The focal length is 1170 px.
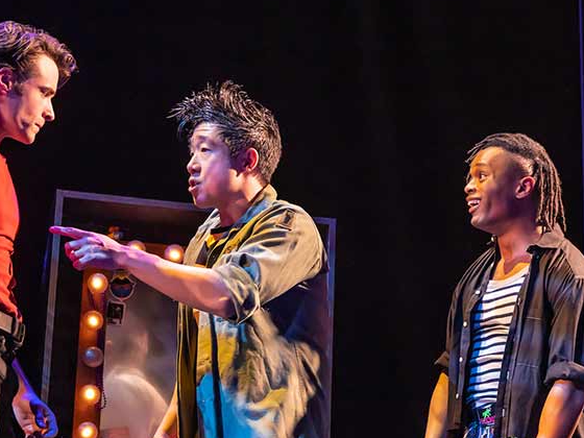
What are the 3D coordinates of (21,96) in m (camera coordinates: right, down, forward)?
(-0.68, -0.31, 3.05)

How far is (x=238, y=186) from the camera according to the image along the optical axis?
2.96 meters

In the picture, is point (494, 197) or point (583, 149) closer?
point (494, 197)

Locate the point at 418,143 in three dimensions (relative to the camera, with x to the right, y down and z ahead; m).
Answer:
(0.49, -0.29, 4.51)

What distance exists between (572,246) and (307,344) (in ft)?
2.38

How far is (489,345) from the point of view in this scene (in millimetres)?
2814

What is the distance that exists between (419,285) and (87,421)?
4.45 feet

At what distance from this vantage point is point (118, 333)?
13.3ft

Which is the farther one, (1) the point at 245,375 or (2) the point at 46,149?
(2) the point at 46,149

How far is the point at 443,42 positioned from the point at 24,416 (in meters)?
2.35

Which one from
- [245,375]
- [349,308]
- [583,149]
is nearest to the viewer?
[245,375]

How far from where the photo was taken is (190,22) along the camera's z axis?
4.29 metres

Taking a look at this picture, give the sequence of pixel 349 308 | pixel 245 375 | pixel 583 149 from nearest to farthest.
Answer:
1. pixel 245 375
2. pixel 583 149
3. pixel 349 308

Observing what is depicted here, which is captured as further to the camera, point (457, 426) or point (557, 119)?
point (557, 119)

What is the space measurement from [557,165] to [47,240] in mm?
1927

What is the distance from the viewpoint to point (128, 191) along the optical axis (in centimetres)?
416

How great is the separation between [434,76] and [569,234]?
3.03 feet

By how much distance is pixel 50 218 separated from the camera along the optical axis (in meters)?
4.00

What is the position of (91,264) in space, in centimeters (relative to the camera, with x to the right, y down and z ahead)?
(-40, 9, 241)

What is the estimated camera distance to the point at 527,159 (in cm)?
301

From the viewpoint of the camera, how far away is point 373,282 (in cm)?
444

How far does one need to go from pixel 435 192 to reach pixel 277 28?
0.86 m

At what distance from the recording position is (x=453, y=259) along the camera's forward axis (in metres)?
4.52
